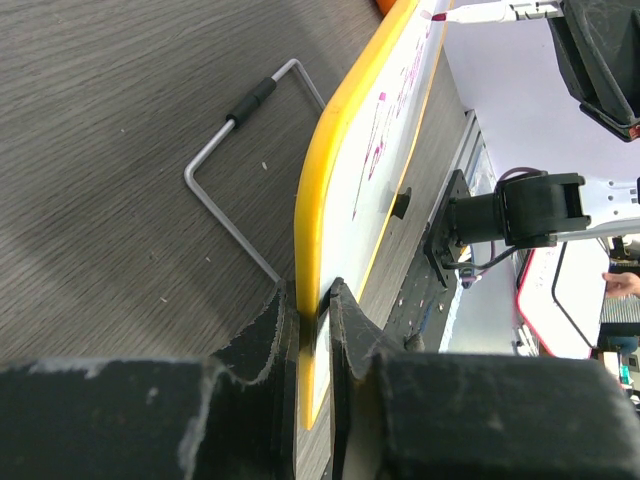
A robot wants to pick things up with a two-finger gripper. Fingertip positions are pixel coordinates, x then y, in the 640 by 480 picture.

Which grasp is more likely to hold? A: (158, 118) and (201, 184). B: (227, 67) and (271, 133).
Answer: B

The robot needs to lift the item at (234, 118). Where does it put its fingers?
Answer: [[226, 78], [265, 131]]

